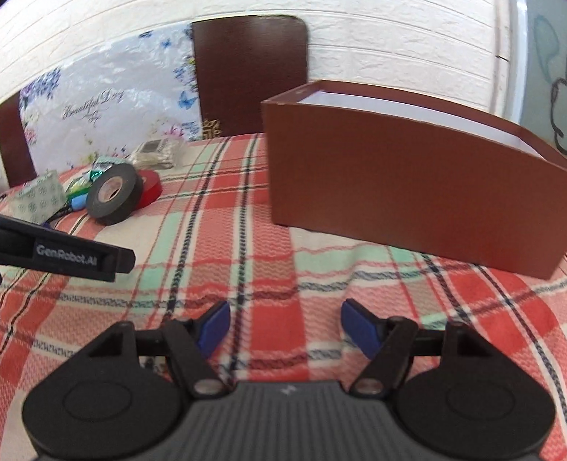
Query: Estimate the depth separation of pixel column 408, row 240 relative to pixel column 474, row 150. A rough figure will do. Tell me briefly.
Result: About 6 centimeters further away.
Query: Compute the depth of pixel column 382, row 141 in camera coordinates. A rough figure will do. Answer in a sentence.
Result: That's 16 centimeters.
Query: Find any box and give the pixel.
Result: column 409, row 181
